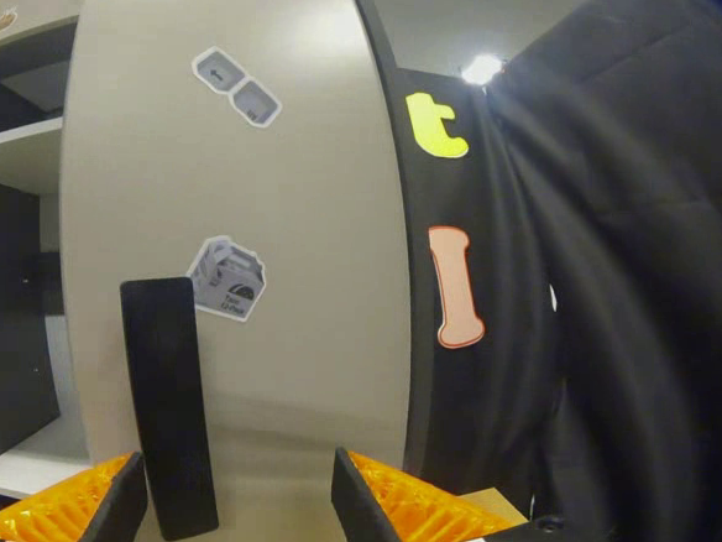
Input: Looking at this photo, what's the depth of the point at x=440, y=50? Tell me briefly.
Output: I'd say 51.3 inches.
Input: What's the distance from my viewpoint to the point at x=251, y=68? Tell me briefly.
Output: 9.8 inches, roughly.
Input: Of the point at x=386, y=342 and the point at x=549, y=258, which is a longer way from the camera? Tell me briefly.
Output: Looks like the point at x=549, y=258.
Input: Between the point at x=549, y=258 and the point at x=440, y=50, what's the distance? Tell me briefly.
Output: Straight line: 37.9 inches.
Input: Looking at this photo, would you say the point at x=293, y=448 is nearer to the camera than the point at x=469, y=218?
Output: yes
